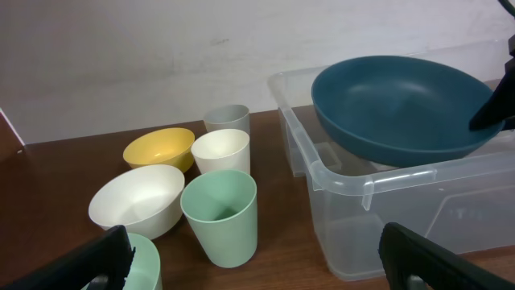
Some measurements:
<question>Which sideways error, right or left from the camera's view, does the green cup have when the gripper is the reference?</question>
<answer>Left.</answer>
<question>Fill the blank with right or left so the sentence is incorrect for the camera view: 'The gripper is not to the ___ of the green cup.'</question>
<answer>Right.</answer>
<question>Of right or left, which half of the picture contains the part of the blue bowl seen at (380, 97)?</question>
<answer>Right.</answer>
